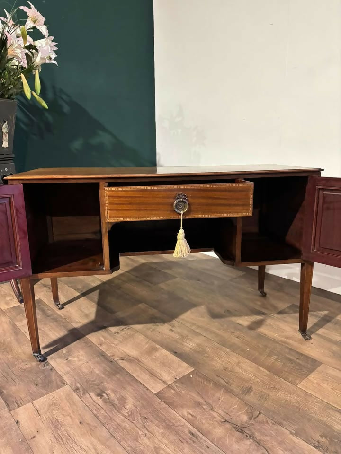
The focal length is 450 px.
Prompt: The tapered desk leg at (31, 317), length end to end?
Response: 1 foot

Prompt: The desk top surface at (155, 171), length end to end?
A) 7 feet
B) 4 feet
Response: B

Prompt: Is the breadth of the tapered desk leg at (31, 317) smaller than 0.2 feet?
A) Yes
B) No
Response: A

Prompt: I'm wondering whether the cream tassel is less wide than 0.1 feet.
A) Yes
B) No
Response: B

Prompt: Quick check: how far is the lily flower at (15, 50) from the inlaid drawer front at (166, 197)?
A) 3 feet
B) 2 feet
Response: A

